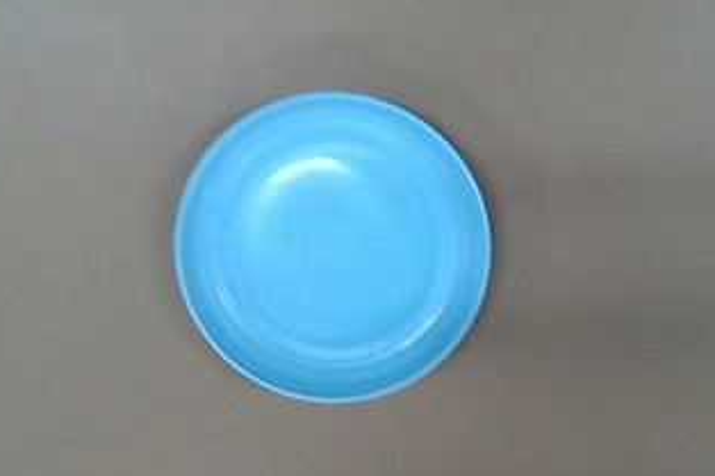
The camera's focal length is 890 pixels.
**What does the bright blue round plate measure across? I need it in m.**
Close to 0.200 metres.

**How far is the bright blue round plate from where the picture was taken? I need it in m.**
0.577 metres, roughly.

